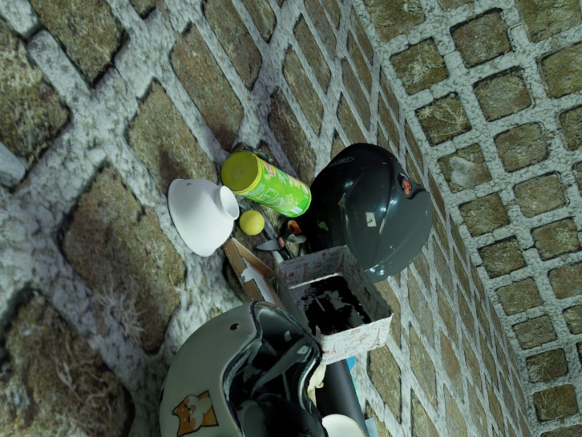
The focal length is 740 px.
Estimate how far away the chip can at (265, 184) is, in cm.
127.1
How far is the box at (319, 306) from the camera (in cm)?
115.2
